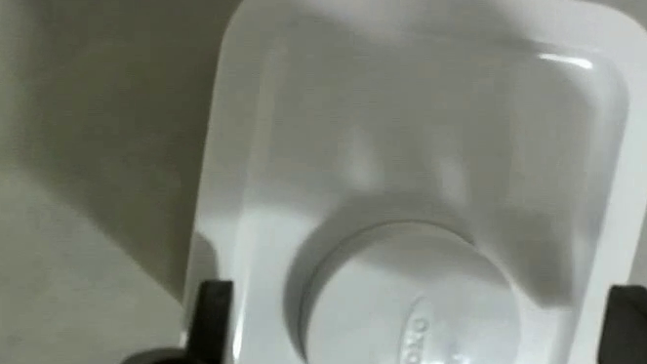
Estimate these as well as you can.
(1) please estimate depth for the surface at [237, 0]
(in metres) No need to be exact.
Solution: 0.31
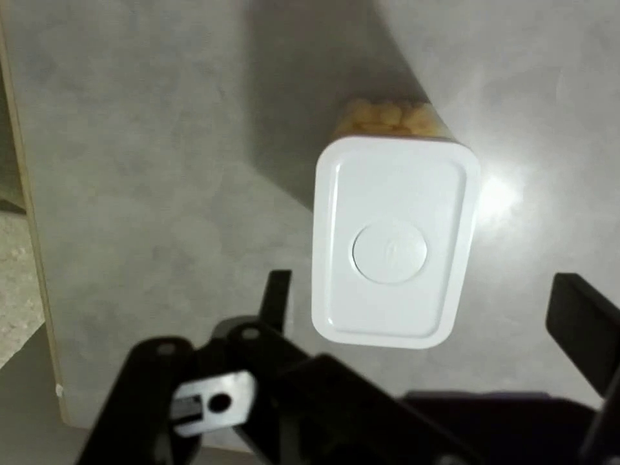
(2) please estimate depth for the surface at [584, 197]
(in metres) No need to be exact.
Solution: 0.45
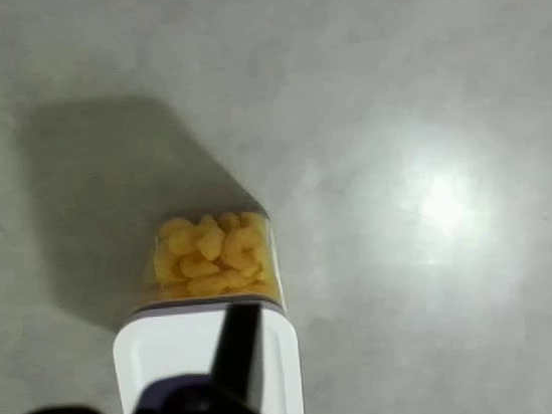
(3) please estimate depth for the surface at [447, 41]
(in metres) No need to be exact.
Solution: 0.52
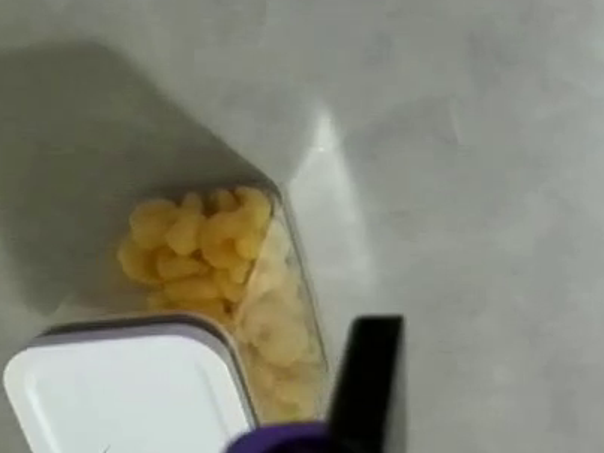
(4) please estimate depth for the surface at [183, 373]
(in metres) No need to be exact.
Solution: 0.50
